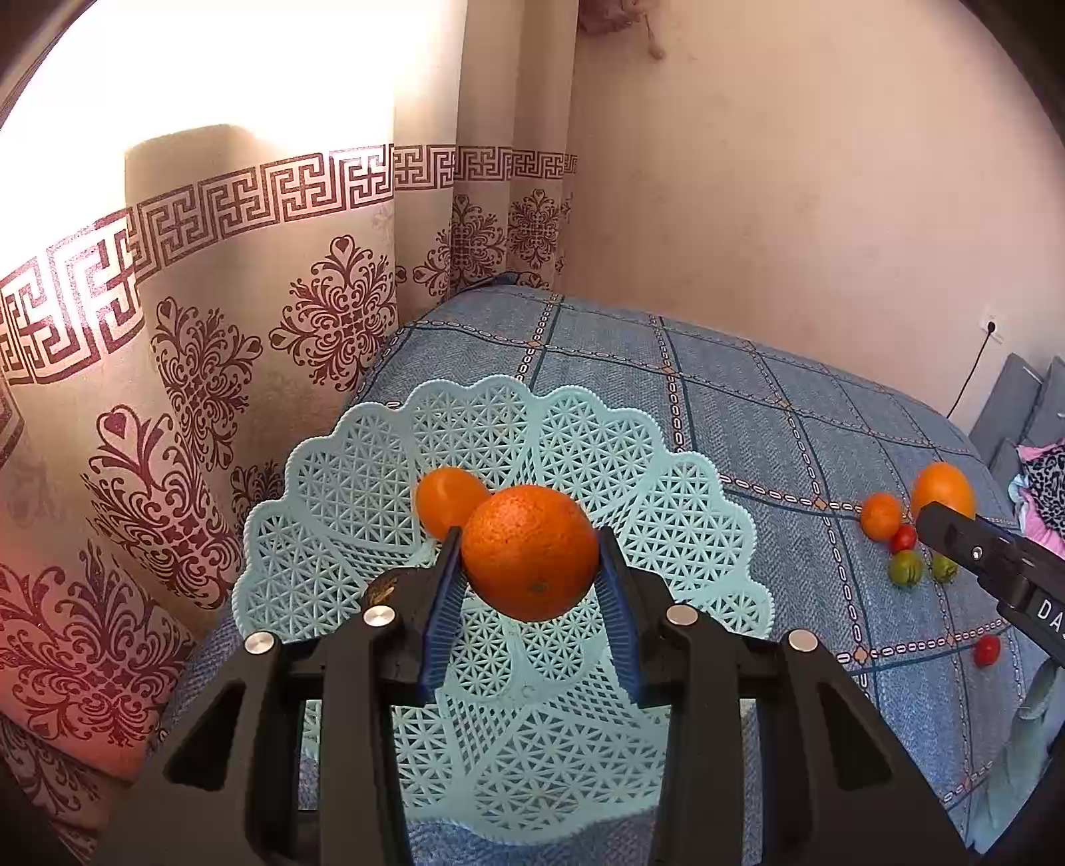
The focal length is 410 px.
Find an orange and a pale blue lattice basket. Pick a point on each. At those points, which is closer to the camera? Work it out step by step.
Orange: at (530, 545), depth ≈ 9.6 cm
Pale blue lattice basket: at (530, 747), depth ≈ 12.4 cm
Depths: 9.6 < 12.4
Closer: orange
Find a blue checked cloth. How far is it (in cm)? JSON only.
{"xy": [800, 437], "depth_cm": 31.1}
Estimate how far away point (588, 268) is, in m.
1.041
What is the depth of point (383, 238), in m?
0.295
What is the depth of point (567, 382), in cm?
32.2
